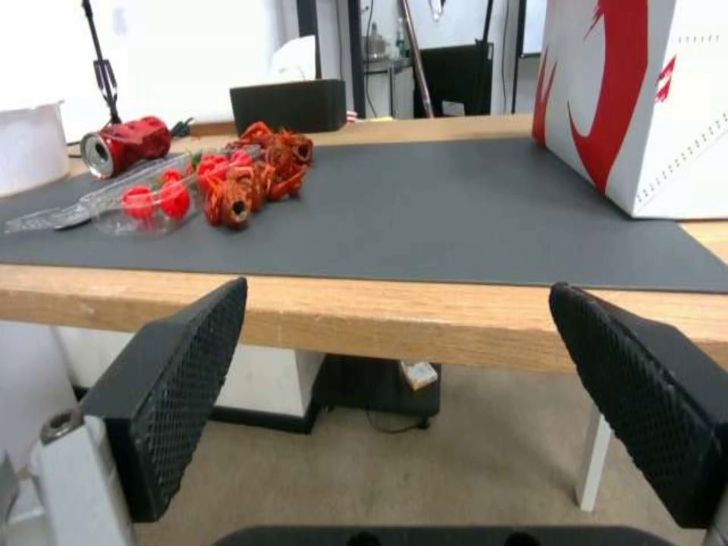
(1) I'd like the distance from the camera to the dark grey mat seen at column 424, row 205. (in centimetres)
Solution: about 34 centimetres
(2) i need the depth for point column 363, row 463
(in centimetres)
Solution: about 114 centimetres
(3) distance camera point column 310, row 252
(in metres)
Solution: about 0.28 metres
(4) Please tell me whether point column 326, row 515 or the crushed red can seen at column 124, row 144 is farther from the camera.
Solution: point column 326, row 515
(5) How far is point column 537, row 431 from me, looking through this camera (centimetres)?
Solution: about 118 centimetres
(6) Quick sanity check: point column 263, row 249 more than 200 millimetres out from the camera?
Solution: yes
